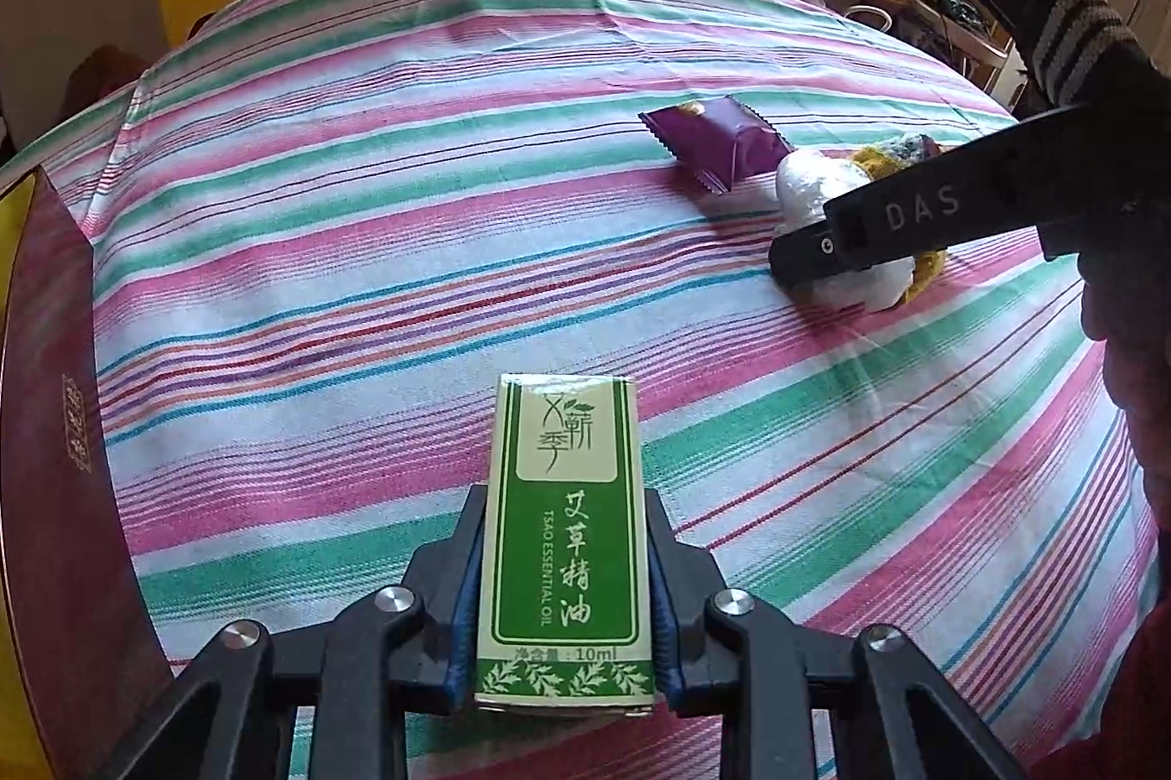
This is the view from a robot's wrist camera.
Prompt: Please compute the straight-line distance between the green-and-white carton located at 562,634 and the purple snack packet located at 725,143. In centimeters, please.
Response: About 19.0 centimeters

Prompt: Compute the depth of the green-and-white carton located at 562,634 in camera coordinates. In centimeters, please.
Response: About 7.9 centimeters

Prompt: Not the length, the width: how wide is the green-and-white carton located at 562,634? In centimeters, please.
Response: About 2.9 centimeters

